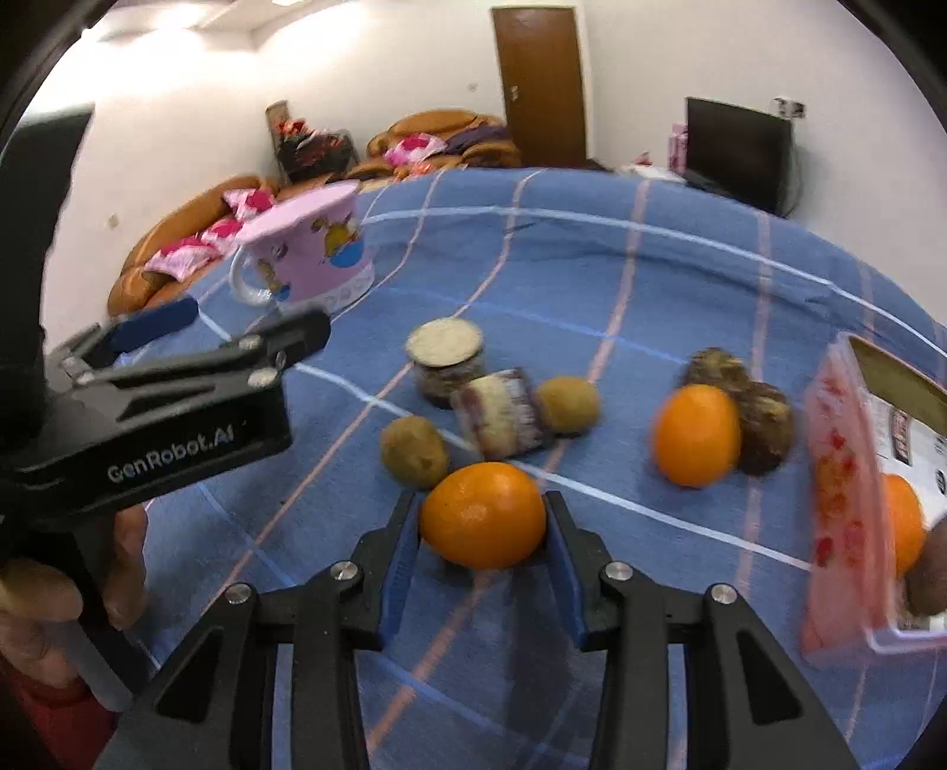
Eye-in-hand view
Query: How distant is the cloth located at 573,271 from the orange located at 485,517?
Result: approximately 18.1 centimeters
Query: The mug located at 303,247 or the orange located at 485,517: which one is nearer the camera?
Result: the orange
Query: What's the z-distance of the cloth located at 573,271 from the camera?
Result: approximately 22.0 centimeters
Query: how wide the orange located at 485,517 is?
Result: approximately 3.7 centimeters
